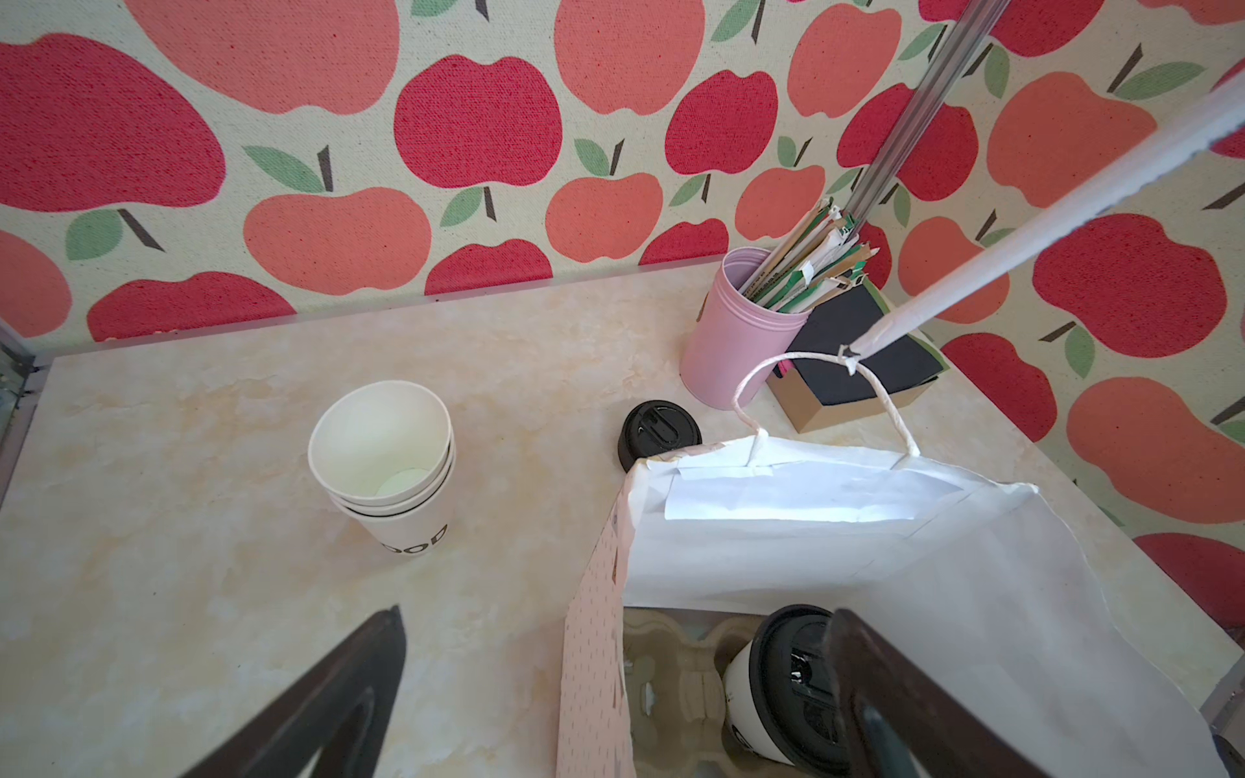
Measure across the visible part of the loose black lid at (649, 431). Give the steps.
Actual size ≈ 8.6 cm
Edge pixels: (617, 443), (690, 416)
Size in pixels = sqrt((690 - 617)^2 + (443 - 416)^2) = 78 px
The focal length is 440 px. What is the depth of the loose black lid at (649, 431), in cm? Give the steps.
Distance = focal length * actual size / size in pixels = 440 * 8.6 / 78 = 48.5 cm
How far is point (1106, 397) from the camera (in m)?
0.597
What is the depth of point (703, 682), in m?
0.340
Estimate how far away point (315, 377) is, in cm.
47.9
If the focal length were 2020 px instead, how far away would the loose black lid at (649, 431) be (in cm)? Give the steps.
Distance = focal length * actual size / size in pixels = 2020 * 8.6 / 78 = 222.7 cm
